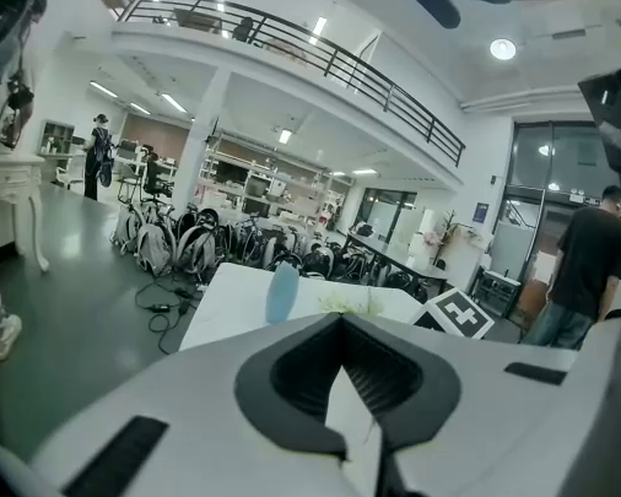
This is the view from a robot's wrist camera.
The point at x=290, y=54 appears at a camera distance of 1.97 m.
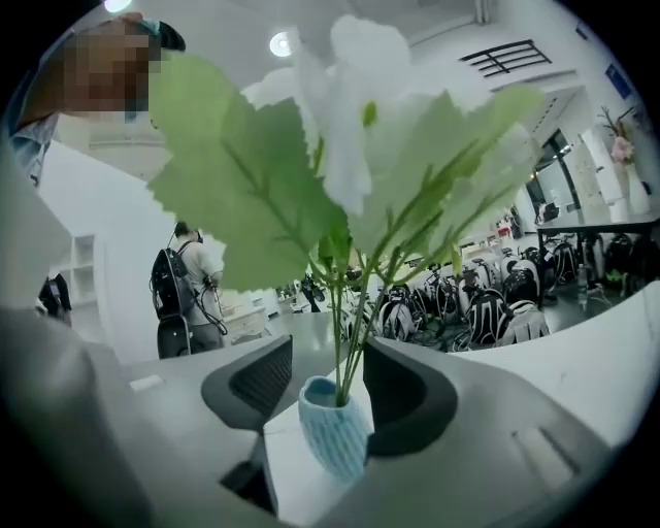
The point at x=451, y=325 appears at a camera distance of 1.25 m.
